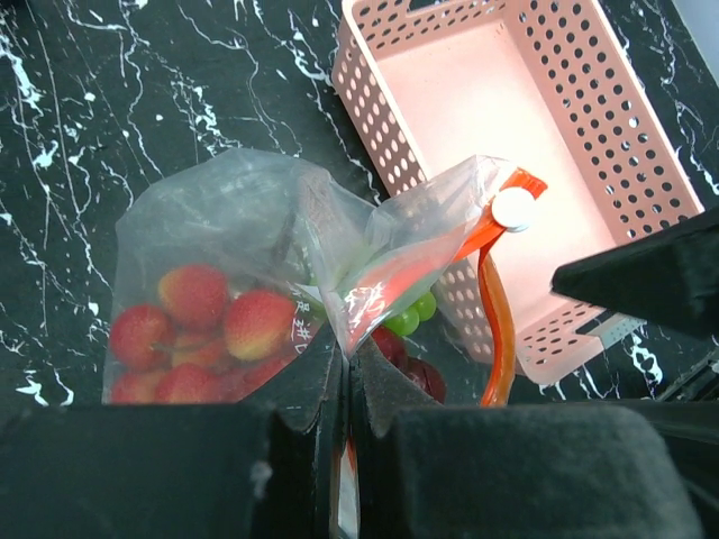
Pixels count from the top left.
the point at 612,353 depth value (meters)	0.404
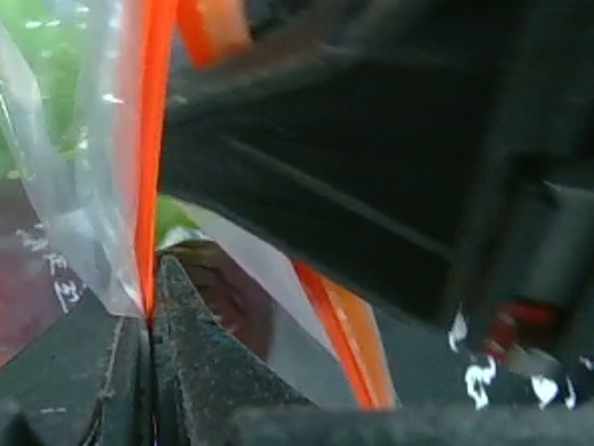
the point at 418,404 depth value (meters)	0.414
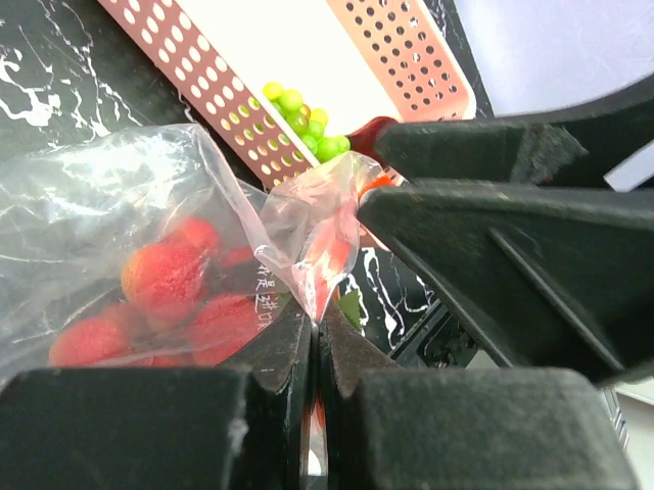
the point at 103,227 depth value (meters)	0.223
